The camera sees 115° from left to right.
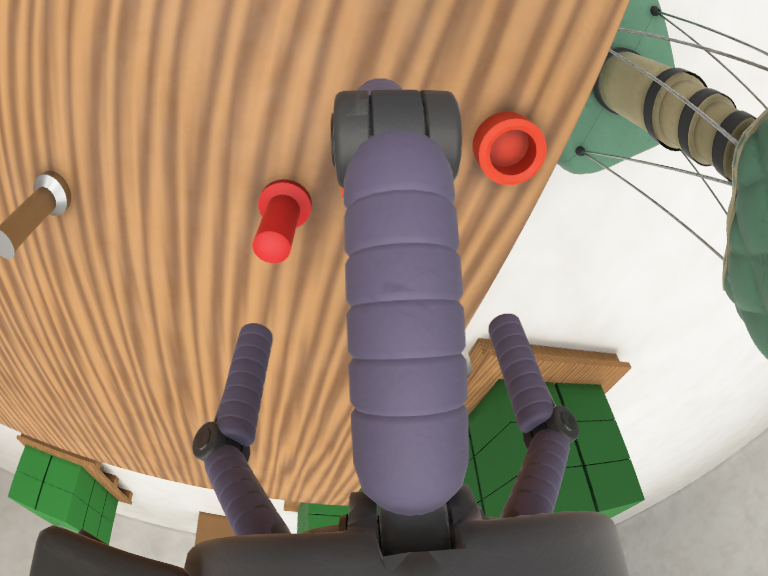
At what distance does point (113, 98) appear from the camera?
8.31 inches

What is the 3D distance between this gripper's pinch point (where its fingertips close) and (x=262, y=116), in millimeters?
178

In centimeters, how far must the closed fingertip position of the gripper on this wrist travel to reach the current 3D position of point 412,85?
16.6

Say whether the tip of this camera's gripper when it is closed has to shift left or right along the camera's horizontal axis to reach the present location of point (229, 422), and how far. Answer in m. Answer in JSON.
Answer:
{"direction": "left", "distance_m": 0.048}

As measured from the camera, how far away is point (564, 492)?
1.236m

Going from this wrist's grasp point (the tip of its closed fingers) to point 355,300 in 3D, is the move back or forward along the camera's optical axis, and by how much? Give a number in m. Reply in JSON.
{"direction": "back", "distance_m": 0.089}

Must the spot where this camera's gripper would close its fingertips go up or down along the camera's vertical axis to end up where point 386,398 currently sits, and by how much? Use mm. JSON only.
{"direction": "down", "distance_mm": 17}

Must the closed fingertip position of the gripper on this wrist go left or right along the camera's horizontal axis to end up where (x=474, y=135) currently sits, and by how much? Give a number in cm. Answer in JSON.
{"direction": "right", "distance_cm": 6.7}

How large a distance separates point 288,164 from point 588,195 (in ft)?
3.969

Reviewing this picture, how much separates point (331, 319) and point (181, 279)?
15.5cm

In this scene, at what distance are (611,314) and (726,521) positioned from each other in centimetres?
818.6

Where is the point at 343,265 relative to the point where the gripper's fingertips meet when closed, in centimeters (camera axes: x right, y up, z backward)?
(-3.4, 1.4, -20.2)

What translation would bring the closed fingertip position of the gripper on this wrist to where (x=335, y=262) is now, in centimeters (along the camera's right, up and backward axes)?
(-4.1, 1.6, -19.9)

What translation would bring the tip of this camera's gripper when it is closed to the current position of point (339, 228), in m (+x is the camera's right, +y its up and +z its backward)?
(-0.035, 0.043, -0.176)

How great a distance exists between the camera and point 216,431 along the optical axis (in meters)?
0.108

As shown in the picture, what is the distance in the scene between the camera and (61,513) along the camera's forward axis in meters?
2.116

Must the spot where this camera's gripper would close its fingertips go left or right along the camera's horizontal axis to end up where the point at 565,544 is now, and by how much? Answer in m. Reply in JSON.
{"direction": "right", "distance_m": 0.023}

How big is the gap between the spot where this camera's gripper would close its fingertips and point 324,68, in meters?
0.169

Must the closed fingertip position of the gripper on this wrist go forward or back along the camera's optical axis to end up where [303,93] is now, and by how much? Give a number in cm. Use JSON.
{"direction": "forward", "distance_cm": 10.0}

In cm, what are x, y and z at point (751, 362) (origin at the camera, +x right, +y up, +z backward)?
(325.6, -66.0, -222.2)
